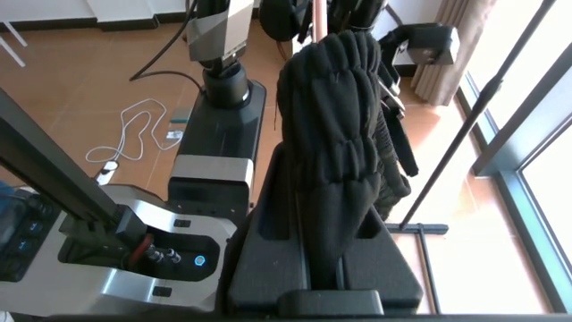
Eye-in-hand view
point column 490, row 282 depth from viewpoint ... 1.109m
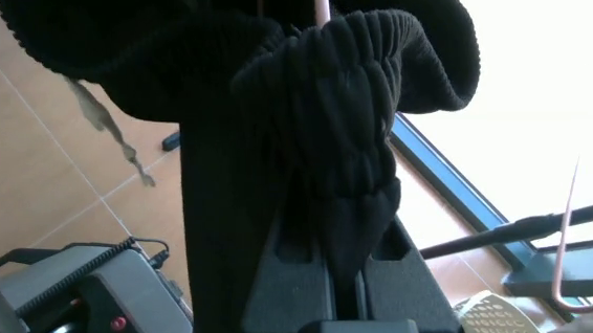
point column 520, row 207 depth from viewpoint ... 1.342m
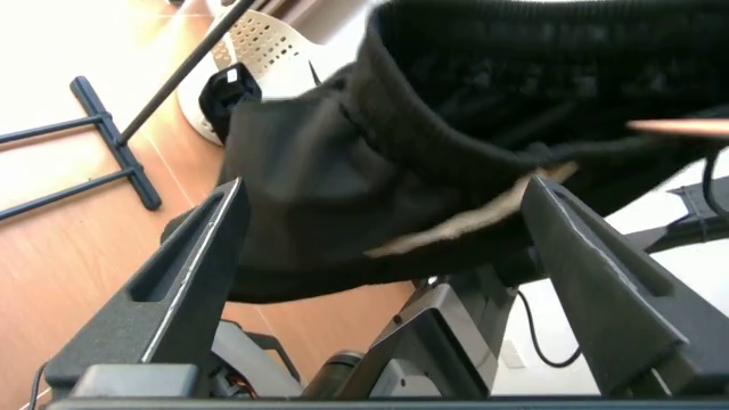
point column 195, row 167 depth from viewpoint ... 1.194m
